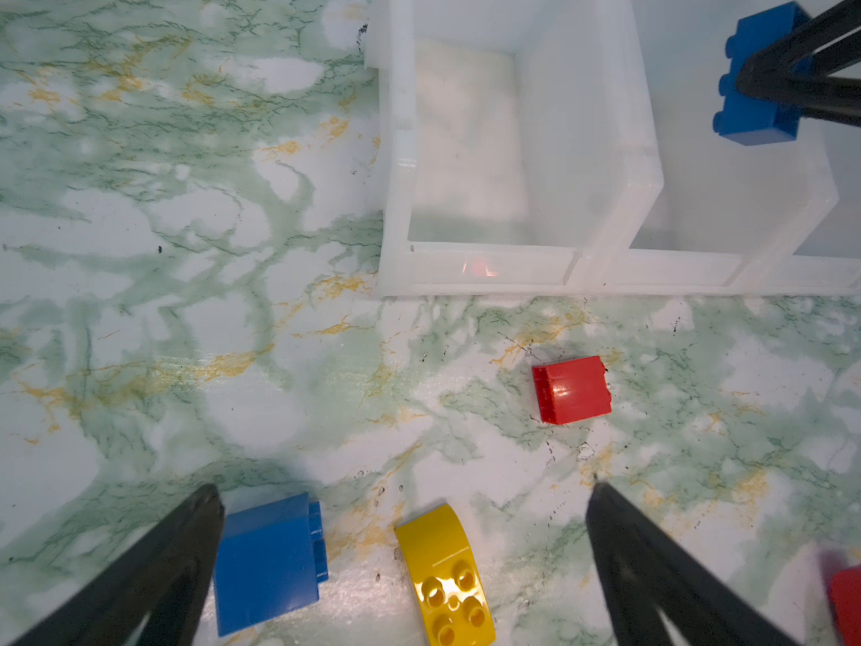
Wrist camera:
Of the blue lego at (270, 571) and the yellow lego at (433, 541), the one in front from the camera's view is the blue lego.
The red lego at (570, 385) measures 4 cm across.
